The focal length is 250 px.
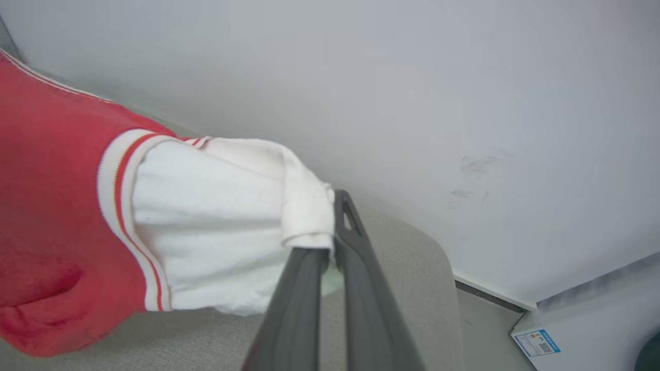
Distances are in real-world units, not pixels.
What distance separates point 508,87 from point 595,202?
0.382 meters

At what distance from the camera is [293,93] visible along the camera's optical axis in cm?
56.8

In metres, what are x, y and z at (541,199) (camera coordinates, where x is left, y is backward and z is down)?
(-0.513, -0.591, 0.040)

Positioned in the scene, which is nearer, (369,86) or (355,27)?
(355,27)

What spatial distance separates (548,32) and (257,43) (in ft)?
1.729

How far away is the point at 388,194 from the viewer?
68.4cm

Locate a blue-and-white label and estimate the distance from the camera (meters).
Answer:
[537, 342], 0.747 meters

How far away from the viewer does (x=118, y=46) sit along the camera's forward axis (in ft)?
1.960

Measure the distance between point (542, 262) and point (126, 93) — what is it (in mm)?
1288

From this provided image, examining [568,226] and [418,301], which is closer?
[418,301]

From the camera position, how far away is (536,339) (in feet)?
2.453

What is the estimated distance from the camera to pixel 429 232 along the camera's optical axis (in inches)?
29.10

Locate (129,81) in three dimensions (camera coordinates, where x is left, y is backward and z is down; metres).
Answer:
(0.532, -0.653, -0.271)

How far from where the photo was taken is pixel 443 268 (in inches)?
19.45

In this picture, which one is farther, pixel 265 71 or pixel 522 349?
pixel 522 349

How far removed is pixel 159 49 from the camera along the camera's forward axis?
0.577 m

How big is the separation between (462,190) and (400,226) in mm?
220

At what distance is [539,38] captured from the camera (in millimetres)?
402
